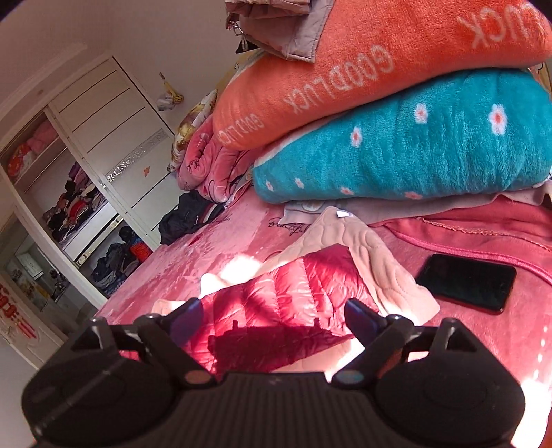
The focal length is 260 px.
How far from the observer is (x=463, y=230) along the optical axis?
0.977 feet

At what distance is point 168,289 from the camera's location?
757 millimetres

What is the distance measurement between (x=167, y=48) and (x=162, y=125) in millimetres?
1047

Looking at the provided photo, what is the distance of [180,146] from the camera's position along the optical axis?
1.129 metres

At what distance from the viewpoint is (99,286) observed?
7.146ft

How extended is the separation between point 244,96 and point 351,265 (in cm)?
38.0

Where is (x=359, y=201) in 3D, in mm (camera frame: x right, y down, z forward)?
(157, -79, 473)

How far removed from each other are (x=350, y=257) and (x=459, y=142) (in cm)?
18.8

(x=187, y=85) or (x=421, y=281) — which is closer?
(x=421, y=281)

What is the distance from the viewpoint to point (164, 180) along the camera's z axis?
240.1 centimetres

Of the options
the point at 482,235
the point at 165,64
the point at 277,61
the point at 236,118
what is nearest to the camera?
the point at 482,235

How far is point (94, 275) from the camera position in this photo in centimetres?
222.0

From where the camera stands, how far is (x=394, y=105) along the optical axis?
0.275m

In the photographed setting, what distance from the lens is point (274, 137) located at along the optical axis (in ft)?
1.634

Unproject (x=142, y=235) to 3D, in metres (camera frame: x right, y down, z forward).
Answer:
(-1.343, -0.074, 2.346)

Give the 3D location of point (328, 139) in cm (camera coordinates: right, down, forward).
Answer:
(8.3, -16.4, 38.4)

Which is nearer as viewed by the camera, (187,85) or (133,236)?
(187,85)

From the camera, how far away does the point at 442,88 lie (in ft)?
0.699

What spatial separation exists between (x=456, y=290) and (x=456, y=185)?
4.94 inches

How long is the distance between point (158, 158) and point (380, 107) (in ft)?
8.328

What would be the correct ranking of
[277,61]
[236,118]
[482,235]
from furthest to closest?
1. [236,118]
2. [277,61]
3. [482,235]

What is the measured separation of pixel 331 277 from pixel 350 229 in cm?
10.3

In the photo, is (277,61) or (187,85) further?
(187,85)
